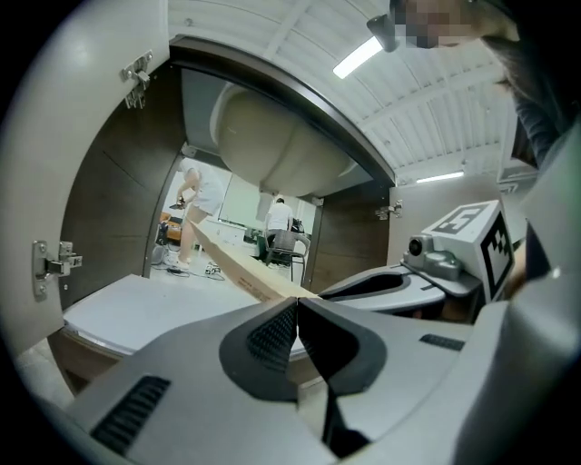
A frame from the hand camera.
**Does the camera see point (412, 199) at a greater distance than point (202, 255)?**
Nope.

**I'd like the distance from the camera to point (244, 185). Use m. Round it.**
Roughly 3.98 meters.

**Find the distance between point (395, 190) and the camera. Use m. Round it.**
Roughly 0.40 meters.

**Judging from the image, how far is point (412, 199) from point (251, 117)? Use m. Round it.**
Roughly 0.52 meters.

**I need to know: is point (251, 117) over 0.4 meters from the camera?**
Nope.

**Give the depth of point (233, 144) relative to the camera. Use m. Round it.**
Roughly 0.32 meters.

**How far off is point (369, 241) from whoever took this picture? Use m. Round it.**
Roughly 0.48 meters.

